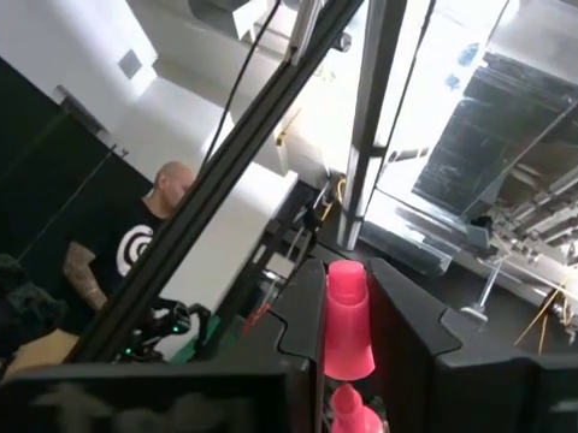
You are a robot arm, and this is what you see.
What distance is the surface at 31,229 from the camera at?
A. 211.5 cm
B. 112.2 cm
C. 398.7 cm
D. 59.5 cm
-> A. 211.5 cm
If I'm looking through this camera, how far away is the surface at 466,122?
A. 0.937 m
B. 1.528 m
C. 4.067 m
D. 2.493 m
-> D. 2.493 m
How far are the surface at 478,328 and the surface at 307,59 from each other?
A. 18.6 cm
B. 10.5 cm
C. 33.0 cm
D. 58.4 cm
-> D. 58.4 cm
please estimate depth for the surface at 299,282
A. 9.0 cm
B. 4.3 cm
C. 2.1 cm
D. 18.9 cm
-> A. 9.0 cm
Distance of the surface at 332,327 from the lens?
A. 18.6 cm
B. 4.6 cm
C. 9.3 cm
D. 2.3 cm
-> C. 9.3 cm
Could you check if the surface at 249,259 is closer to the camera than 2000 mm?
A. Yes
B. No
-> B. No
